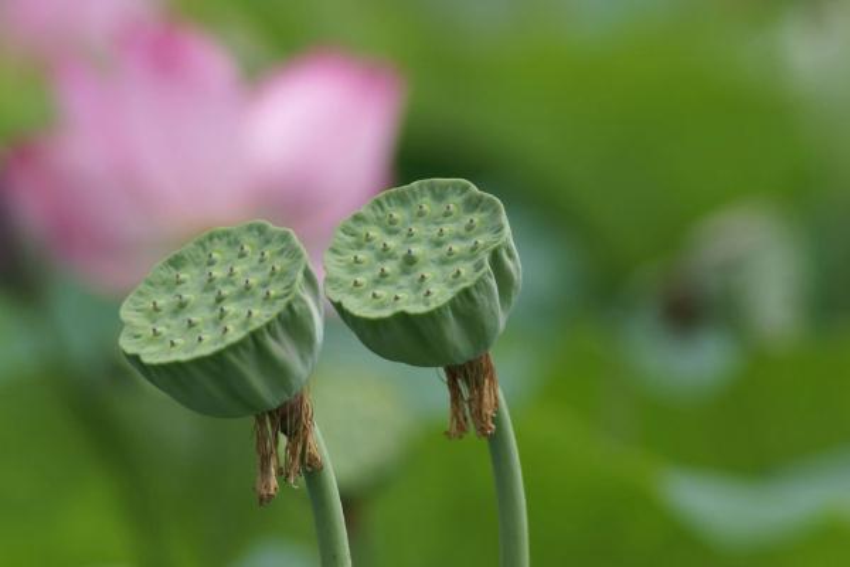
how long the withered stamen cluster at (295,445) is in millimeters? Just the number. 47
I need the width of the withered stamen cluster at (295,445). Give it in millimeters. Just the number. 28
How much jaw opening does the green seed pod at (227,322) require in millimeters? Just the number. 79
